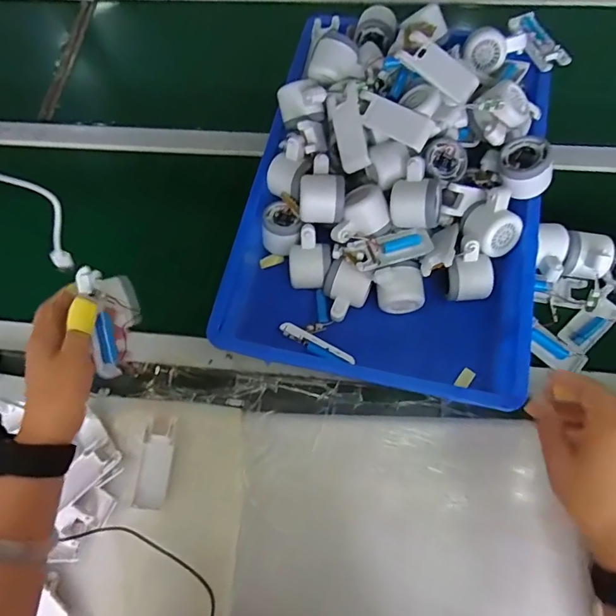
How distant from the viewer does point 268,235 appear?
1.933ft

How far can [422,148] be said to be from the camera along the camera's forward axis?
54.7 cm

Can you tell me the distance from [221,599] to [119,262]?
49.1 centimetres

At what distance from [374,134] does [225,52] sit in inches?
17.95

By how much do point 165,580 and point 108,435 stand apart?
20.4 centimetres

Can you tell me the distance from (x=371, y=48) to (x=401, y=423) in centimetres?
51.5

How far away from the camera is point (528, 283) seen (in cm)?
52.3

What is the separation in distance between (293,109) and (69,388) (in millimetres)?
444

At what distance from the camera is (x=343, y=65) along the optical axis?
0.58 meters

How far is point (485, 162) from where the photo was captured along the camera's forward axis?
0.57m

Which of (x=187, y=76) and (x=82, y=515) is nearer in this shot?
(x=82, y=515)

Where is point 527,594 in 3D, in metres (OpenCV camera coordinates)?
(0.239, 0.312, 0.482)

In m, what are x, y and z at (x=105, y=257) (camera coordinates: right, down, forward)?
(-0.310, -0.078, 0.679)

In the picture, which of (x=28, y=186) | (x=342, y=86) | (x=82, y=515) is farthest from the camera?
(x=342, y=86)

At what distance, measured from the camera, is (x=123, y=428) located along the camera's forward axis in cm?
53.9

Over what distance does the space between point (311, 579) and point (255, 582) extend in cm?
6.7

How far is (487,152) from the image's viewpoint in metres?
0.57

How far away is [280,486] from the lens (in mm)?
531

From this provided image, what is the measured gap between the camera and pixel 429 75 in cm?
54.1

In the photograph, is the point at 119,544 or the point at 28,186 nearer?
the point at 28,186

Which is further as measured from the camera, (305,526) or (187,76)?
(187,76)

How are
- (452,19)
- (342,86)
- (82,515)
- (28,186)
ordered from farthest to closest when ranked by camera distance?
(452,19), (342,86), (82,515), (28,186)

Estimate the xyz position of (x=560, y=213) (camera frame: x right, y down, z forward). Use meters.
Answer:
(0.384, -0.144, 0.674)
